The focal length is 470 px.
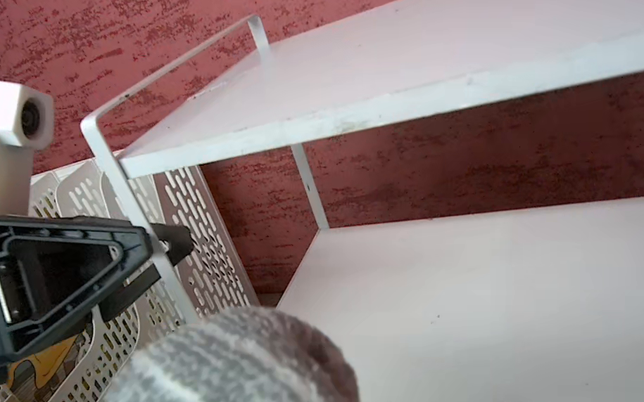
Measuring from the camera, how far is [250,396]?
0.247ft

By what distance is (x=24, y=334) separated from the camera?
216 mm

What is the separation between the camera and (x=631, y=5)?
7.19 inches

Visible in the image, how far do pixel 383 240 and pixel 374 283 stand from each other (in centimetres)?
5.9

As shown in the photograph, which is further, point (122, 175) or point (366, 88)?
point (122, 175)

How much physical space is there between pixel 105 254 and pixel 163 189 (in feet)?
0.95

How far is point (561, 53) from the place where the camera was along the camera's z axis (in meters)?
0.16

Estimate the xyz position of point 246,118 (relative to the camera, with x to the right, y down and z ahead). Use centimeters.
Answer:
(-3.6, -3.4, 22.0)

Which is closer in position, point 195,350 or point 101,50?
point 195,350

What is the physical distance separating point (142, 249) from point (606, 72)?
0.20m

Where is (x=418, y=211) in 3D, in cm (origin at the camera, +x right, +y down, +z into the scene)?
(11.8, 1.5, 61.3)

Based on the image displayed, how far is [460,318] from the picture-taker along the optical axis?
32.0 centimetres

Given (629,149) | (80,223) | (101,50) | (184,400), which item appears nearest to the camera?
(184,400)

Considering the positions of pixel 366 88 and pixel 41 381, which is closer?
pixel 366 88

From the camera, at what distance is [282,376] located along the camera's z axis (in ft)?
0.26

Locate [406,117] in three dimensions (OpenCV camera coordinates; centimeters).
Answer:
(3.0, -2.8, 18.2)

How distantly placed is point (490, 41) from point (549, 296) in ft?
0.60

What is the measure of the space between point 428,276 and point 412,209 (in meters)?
0.25

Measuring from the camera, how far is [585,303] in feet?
0.99

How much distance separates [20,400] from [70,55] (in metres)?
0.44

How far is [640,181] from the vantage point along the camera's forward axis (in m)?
0.52

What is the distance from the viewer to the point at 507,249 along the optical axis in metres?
0.37

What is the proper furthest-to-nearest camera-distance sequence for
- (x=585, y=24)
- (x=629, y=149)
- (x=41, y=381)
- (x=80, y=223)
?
(x=41, y=381), (x=629, y=149), (x=80, y=223), (x=585, y=24)
